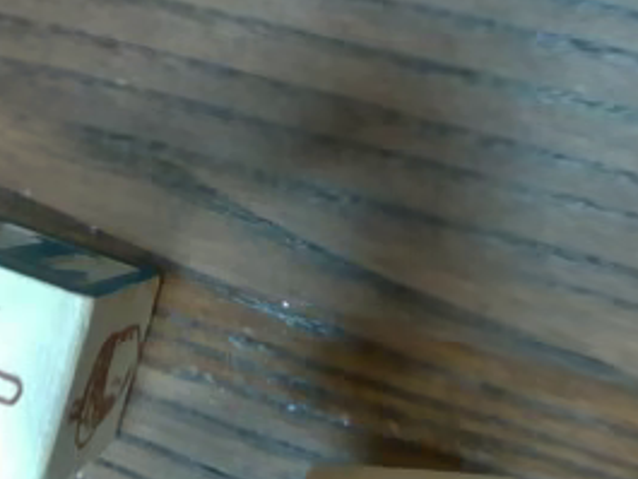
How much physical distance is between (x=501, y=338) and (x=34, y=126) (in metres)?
0.081

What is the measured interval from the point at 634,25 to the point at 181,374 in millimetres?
89

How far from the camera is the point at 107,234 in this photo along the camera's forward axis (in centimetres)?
12.9

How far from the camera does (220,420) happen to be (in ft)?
0.423

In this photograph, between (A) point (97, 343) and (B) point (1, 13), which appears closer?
(A) point (97, 343)

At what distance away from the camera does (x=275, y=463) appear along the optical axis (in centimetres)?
12.8

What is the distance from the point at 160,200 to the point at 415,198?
0.132 feet

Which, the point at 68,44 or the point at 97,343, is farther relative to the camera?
the point at 68,44

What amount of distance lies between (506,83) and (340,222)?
1.30 inches

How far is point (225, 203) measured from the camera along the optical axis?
126 mm

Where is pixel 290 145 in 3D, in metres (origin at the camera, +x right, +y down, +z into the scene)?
(-0.004, -0.014, 0.124)

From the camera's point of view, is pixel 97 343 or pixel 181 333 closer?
pixel 97 343

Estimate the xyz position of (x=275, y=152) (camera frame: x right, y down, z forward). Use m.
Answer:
(-0.006, -0.013, 0.125)

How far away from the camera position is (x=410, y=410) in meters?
0.125

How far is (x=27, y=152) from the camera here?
12.9 centimetres

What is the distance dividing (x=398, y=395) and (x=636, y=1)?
2.78 inches

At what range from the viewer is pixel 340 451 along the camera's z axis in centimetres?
12.7

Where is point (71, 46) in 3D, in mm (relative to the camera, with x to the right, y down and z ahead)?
(-38, -29, 127)

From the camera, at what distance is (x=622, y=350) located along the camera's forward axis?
0.120 meters

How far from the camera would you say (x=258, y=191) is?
0.411 feet
